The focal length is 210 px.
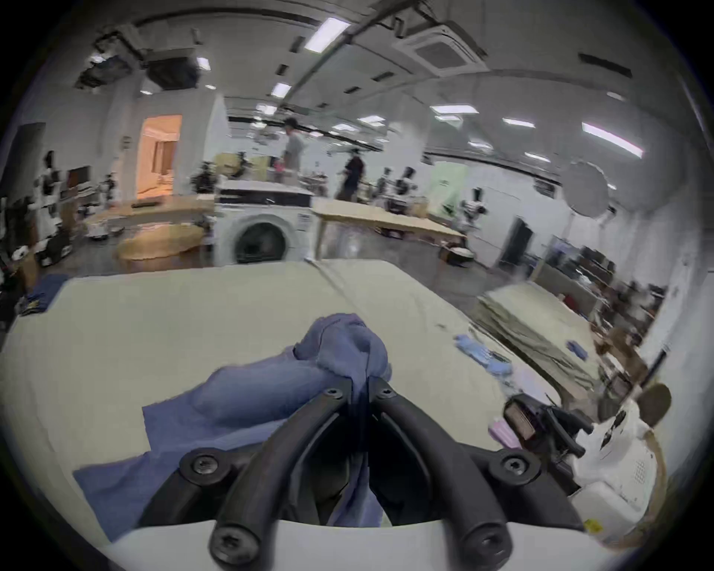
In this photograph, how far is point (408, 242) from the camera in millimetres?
4419

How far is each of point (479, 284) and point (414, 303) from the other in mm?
2919

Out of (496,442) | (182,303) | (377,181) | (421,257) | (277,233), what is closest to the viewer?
(496,442)

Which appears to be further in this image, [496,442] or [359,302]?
[359,302]

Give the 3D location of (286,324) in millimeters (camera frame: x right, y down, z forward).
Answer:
(-192, 105, 549)

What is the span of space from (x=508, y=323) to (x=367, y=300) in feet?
3.987

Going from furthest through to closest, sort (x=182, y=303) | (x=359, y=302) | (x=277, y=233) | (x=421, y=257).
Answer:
(x=421, y=257), (x=277, y=233), (x=359, y=302), (x=182, y=303)

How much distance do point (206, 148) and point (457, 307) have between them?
6.601 meters

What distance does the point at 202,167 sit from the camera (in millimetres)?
1697

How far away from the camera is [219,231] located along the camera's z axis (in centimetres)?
100.3

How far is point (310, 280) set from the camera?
31.22 inches

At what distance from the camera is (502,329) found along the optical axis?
1.320 meters

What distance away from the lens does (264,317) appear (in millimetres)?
550

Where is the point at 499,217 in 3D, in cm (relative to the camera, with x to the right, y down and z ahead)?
(312.9, -150.6, 382.1)

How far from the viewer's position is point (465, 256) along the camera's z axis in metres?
3.505

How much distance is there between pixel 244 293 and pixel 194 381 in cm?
35.6

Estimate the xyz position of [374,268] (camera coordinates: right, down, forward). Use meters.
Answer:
(0.086, -0.086, 1.045)

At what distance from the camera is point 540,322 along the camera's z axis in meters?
1.237

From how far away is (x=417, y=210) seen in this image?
7.721 ft

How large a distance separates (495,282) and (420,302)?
3.561 meters

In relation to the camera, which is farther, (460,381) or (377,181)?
(377,181)

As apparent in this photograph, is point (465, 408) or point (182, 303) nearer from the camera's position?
point (465, 408)

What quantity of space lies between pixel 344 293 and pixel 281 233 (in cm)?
72.1
